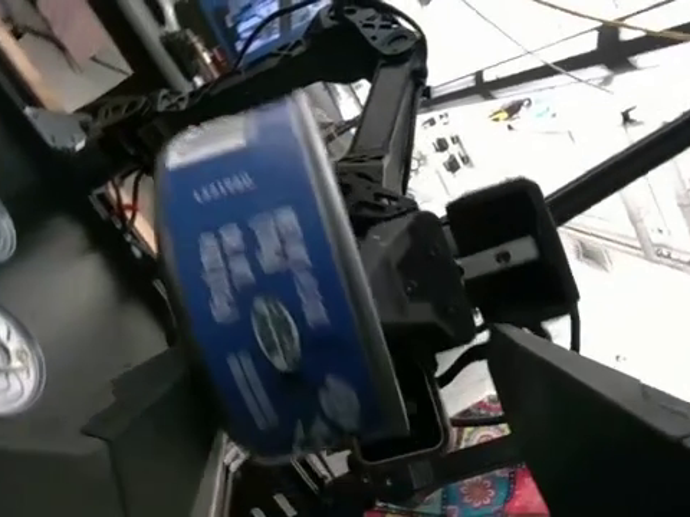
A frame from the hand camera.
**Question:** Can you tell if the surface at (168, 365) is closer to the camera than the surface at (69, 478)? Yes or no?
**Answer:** No

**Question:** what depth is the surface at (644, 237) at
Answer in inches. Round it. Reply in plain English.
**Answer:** It's roughly 126in from the lens.

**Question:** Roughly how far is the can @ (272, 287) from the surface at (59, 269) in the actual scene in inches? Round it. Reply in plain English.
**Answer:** It's about 17in.

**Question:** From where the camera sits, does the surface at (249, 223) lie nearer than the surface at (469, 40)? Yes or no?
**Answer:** Yes

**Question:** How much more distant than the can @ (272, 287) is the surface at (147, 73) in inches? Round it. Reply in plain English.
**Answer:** It's 29in deeper.

